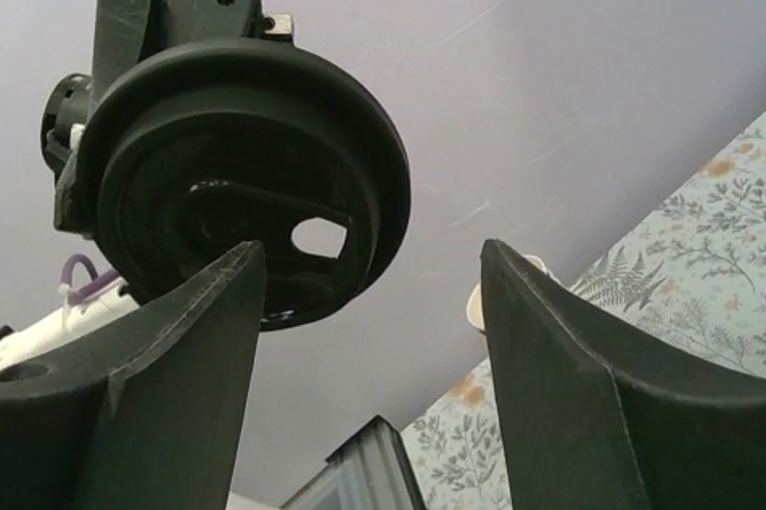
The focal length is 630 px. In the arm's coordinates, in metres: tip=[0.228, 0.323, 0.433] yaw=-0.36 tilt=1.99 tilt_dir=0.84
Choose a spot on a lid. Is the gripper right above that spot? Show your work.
Lid: pixel (240, 185)
Where the gripper would land: below the image
Gap right in the image ~ -0.016 m
Gap up in the image ~ 0.012 m
Image right, in the arm's axes = (cos(yaw), sin(yaw)) = (cos(-0.36), sin(-0.36)) = (0.936, -0.352)
Image up, in the arm's axes = (-sin(yaw), cos(yaw)) = (0.352, 0.936)
Move = gap right * image right + gap up * image up = -0.016 * (0.936, -0.352) + 0.012 * (0.352, 0.936) = (-0.011, 0.017) m
New position = tip + move = (0.228, 0.323) + (-0.011, 0.017) = (0.217, 0.340) m
Distance to move = sqrt((-0.011)**2 + 0.017**2) = 0.02025 m
Lined up (within 0.02 m)? 0.02025 >= 0.02, so no
